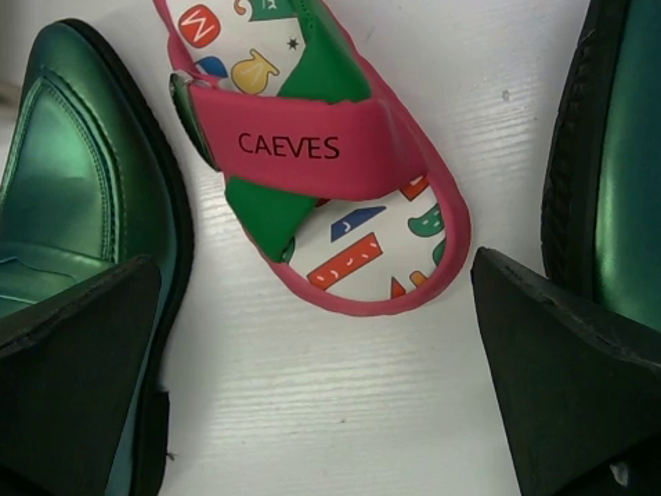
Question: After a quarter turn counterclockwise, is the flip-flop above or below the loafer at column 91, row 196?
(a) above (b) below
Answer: a

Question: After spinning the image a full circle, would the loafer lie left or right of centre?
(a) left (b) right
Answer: a

